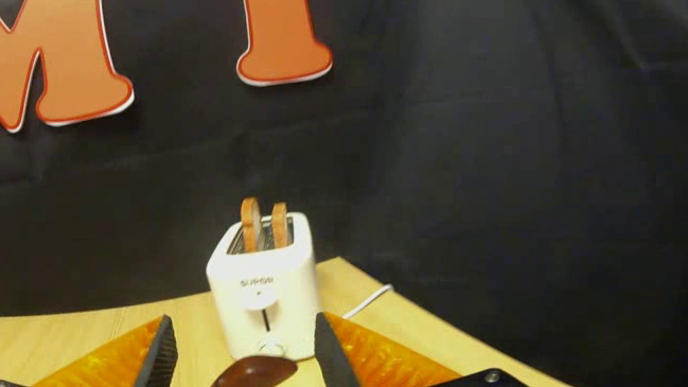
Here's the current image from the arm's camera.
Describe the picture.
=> A white toaster with two slices of bread in it stands on a light wooden table in front of a black cloth backdrop with orange letters, with a gripper's orange fingers in the foreground.
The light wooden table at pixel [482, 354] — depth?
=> approximately 13.7 in
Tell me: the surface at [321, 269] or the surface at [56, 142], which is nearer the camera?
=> the surface at [56, 142]
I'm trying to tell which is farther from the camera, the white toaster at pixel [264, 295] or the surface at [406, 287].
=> the surface at [406, 287]
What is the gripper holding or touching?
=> A dark brown, rounded object is between the gripper's fingers, though it isn't clear whether they are touching it.
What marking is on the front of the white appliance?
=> Dark brand lettering
